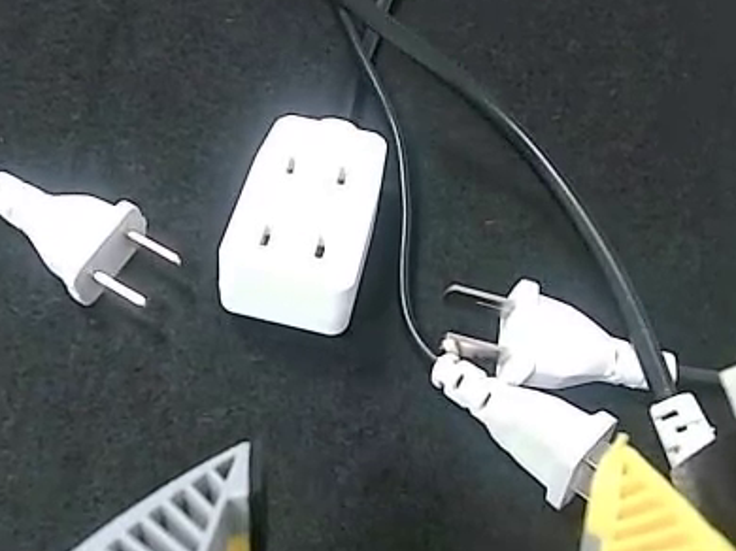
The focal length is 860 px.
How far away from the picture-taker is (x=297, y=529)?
17.4 cm

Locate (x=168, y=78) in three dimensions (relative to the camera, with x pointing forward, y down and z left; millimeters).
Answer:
(226, -52, 52)

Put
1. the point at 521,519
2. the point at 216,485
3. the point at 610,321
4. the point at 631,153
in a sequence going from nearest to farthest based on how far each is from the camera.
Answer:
1. the point at 216,485
2. the point at 521,519
3. the point at 610,321
4. the point at 631,153

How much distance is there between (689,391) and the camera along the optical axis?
197 mm

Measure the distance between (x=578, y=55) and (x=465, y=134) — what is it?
42 millimetres

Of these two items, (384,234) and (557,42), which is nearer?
(384,234)

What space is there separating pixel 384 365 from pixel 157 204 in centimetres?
6.8

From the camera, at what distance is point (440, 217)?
21.3 cm

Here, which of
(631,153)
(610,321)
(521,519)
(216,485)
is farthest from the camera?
(631,153)

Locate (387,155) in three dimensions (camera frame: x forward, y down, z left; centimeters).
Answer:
(22.0, -3.0, -0.5)

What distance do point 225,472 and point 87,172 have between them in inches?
4.65

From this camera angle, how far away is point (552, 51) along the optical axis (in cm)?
24.2

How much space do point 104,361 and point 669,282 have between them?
0.437 ft

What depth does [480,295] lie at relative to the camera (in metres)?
0.195

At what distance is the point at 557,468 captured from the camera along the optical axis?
0.172 metres

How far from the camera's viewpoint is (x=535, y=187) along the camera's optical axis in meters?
0.220

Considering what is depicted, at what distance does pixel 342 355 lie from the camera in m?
0.194

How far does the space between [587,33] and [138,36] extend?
123mm

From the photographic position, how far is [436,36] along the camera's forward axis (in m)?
0.241

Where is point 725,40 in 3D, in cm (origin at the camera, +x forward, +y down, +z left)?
(24.9, -6.4, -9.8)

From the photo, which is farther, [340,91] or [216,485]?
[340,91]

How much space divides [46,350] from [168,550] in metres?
0.101

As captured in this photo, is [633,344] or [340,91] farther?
[340,91]
